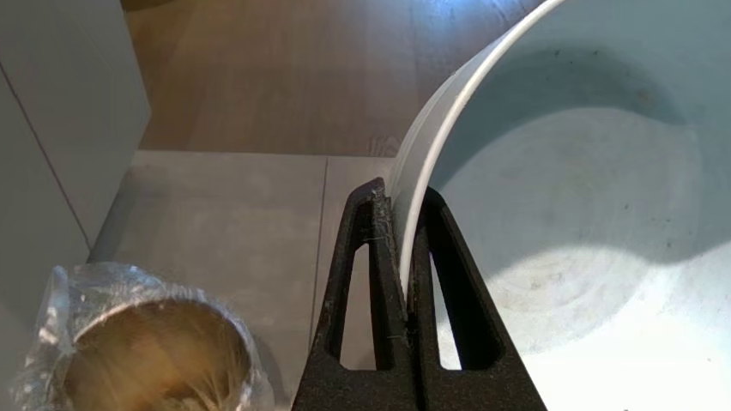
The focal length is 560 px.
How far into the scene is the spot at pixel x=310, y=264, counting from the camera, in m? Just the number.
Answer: 0.999
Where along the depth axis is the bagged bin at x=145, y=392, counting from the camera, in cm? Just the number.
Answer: 66.3
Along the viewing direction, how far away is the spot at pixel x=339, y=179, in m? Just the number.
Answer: 1.154
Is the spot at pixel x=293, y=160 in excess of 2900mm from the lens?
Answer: no
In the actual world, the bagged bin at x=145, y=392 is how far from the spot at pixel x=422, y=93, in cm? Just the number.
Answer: 97.2
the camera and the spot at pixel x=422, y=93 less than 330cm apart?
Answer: yes
